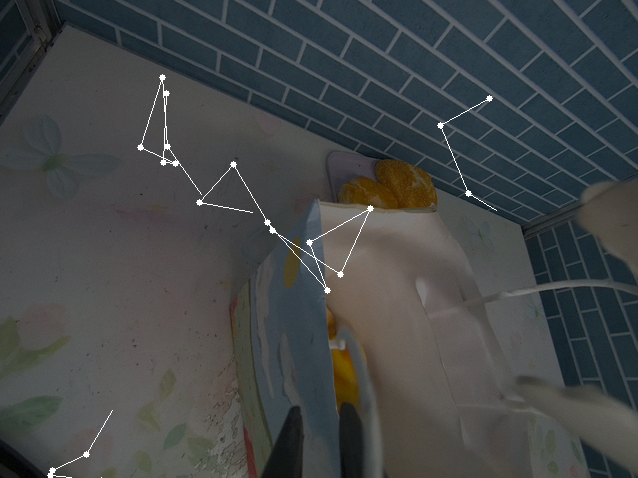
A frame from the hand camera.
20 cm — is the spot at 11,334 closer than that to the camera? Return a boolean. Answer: False
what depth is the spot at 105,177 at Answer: Around 36.2 cm.
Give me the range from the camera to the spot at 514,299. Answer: I'd say 67.2 cm.
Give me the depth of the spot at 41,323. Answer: The spot at 41,323 sits about 27.3 cm away.
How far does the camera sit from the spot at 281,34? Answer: About 43.9 cm.
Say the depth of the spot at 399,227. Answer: That's 20.0 cm.
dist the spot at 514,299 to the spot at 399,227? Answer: Best guess: 66.3 cm.
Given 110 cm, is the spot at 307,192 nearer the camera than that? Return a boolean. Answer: True
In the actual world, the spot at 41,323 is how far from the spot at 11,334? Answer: They're about 2.2 cm apart.
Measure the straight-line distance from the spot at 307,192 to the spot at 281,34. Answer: Around 22.8 cm, point to point.
